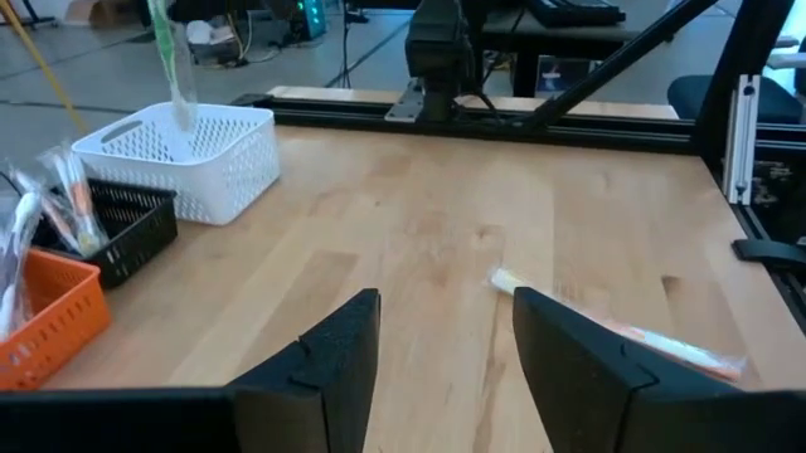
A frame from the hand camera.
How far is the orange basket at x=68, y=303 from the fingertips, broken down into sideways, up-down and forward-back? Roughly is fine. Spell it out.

two hundred seventy-one millimetres left, one hundred four millimetres down, one hundred seventy-five millimetres forward

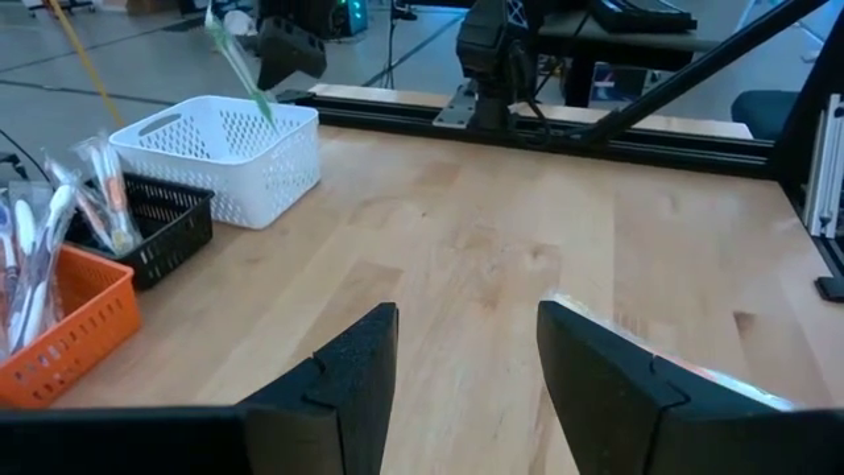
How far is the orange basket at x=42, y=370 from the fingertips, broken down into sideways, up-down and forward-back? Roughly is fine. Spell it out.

two hundred seventy millimetres left, one hundred twenty-four millimetres down, one hundred forty-two millimetres forward

